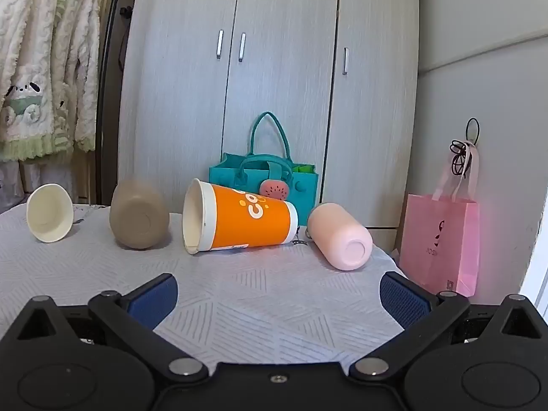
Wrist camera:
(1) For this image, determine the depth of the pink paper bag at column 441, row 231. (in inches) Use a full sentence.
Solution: Seen from the camera, the pink paper bag at column 441, row 231 lies at a depth of 31.8 inches.
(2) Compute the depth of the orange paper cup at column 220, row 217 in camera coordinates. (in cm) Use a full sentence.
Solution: The distance between the lens and the orange paper cup at column 220, row 217 is 34.3 centimetres.
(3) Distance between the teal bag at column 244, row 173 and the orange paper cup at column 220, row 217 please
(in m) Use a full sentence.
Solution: A string stretched from the teal bag at column 244, row 173 to the orange paper cup at column 220, row 217 would measure 0.483 metres.
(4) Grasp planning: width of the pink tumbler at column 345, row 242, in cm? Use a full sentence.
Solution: For the pink tumbler at column 345, row 242, the width is 5.4 centimetres.
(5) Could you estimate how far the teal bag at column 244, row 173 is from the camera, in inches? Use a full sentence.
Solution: The camera is separated from the teal bag at column 244, row 173 by 32.1 inches.
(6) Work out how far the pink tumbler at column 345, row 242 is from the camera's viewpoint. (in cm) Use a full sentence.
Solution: The pink tumbler at column 345, row 242 has a depth from the camera of 34.6 centimetres.
